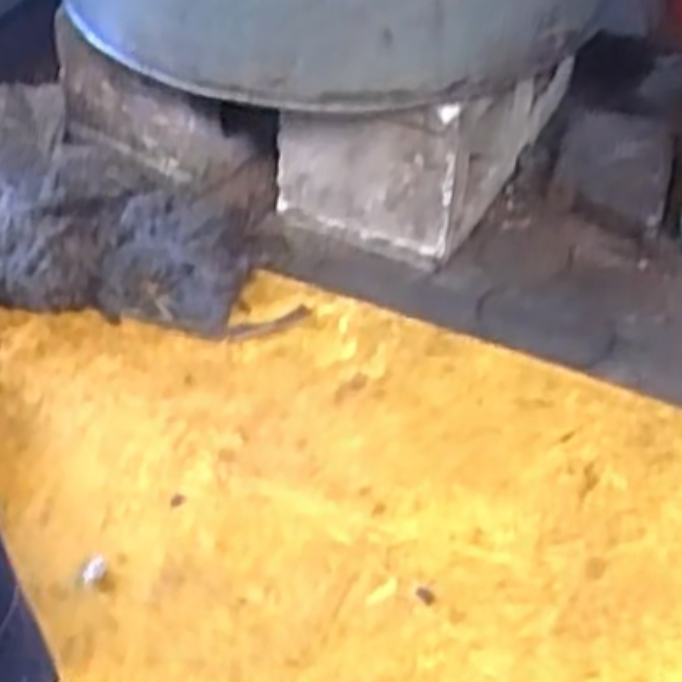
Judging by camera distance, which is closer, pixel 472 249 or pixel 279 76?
pixel 279 76

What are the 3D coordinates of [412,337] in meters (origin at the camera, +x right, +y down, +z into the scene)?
(0.063, -0.004, 1.101)

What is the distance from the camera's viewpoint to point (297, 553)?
935 mm

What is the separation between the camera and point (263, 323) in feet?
3.635

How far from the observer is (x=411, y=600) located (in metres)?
0.918

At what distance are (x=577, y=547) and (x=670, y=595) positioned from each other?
0.073 m

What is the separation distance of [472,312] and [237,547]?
33.3 cm

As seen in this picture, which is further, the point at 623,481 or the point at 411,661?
the point at 623,481

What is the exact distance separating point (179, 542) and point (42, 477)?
0.127 m

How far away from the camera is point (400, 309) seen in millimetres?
1134

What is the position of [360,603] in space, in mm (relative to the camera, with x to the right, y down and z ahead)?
(13, 192, 912)

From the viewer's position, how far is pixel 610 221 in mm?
1213

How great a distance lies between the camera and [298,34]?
1.009 metres

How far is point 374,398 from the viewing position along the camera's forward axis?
3.461 ft

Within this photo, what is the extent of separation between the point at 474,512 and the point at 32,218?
488 millimetres

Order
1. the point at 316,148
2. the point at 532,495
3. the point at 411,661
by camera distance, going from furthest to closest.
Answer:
the point at 316,148 > the point at 532,495 > the point at 411,661

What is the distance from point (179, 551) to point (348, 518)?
13.3 cm

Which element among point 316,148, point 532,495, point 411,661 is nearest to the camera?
point 411,661

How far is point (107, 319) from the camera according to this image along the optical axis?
44.09 inches

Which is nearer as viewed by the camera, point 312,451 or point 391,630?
point 391,630

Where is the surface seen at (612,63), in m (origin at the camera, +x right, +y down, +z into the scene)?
(0.304, -0.312, 1.402)

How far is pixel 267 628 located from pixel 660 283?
0.513 meters

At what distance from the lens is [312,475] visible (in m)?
1.008
